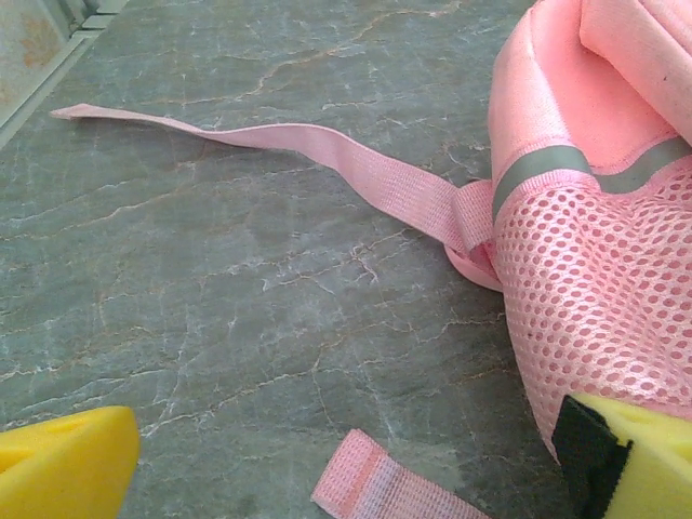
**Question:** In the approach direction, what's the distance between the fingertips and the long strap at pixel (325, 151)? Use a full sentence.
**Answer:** The long strap at pixel (325, 151) lies ahead of the gripper tips, along the gripper axis, by 157 mm.

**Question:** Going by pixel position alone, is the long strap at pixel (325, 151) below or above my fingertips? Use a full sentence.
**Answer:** In the frame, the long strap at pixel (325, 151) is above the fingertips.

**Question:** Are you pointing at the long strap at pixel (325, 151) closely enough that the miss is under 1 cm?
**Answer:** No.

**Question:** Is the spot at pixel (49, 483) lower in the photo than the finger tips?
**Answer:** Yes.

